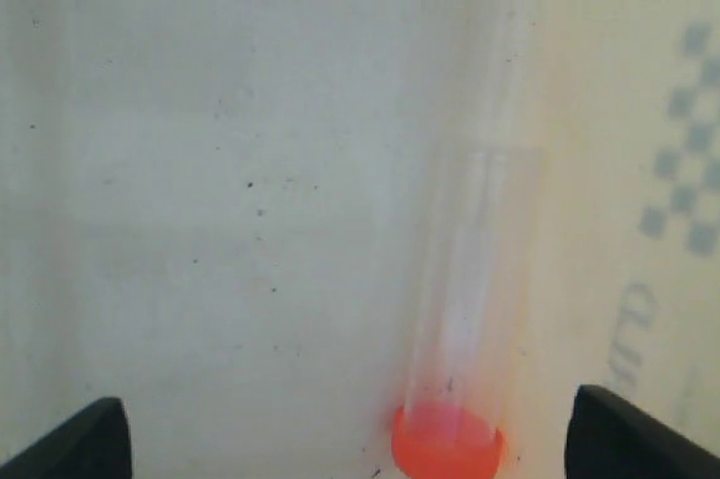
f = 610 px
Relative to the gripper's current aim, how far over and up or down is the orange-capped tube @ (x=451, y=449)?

right 0.03 metres, down 0.05 metres

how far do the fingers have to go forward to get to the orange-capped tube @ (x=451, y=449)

about 0.06 metres

